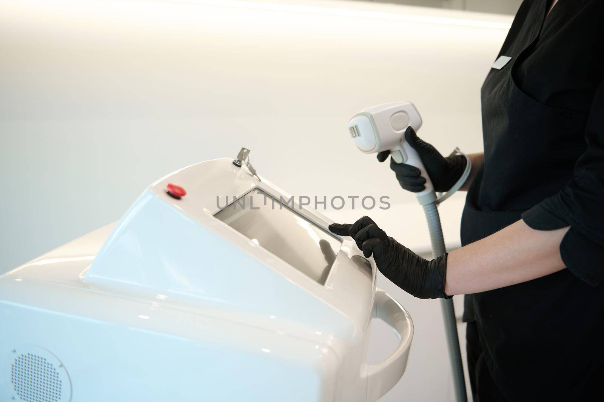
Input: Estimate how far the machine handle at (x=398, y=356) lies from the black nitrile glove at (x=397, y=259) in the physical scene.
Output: 135 mm
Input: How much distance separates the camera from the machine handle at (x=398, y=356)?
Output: 673 mm
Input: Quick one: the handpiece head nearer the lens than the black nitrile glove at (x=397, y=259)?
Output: no
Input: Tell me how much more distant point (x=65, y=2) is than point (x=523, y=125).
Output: 517 mm
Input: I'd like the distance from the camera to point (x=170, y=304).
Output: 616 mm
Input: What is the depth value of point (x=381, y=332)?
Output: 1210 mm
